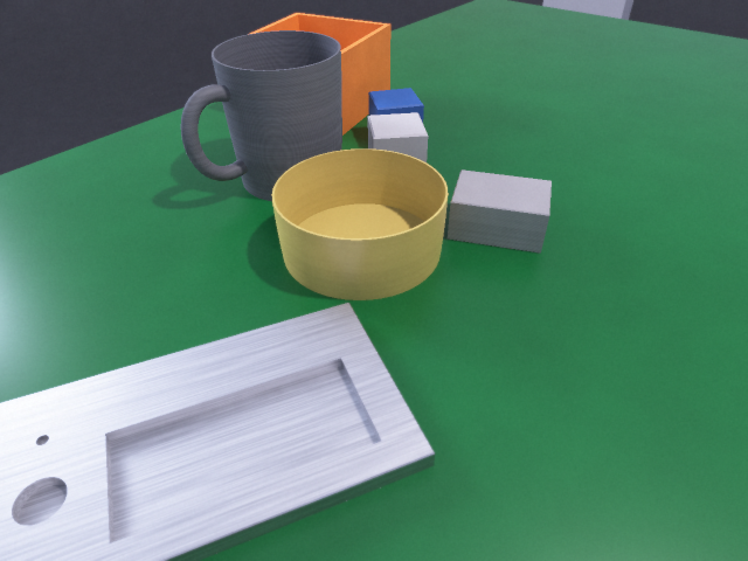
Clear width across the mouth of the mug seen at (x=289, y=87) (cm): 7.8
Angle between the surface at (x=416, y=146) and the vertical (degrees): 0
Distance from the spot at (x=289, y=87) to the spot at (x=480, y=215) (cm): 13.6
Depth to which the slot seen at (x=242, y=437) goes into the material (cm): 0.6
